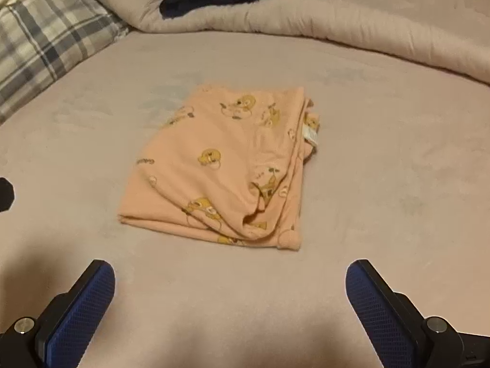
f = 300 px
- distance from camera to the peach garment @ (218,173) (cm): 27.8
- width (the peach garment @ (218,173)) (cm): 16.4
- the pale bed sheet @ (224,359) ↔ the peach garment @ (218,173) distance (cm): 16.3
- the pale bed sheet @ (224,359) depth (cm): 18.9
